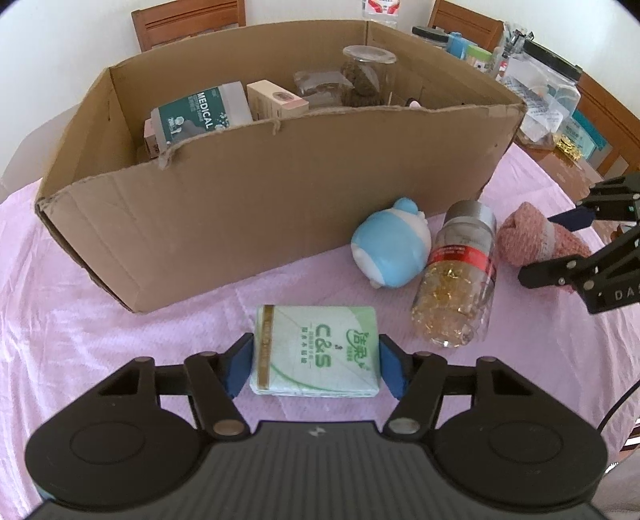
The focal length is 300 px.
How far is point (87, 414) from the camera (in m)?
0.05
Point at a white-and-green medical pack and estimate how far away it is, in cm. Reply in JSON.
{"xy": [200, 114], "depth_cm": 20.4}
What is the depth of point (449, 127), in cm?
13.2
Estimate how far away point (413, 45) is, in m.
0.21
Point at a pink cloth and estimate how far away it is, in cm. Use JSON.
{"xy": [120, 320], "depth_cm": 16.0}
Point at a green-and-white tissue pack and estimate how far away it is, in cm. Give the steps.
Location: (316, 352)
Endpoints: (314, 397), (316, 306)
Size in pixels = sqrt((316 - 314)^2 + (397 - 306)^2) = 91 px
True size: about 4.4 cm
Distance = focal length * true size / size in pixels = 300 * 4.4 / 91 = 14.5 cm
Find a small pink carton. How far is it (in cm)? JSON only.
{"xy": [276, 100], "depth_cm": 23.5}
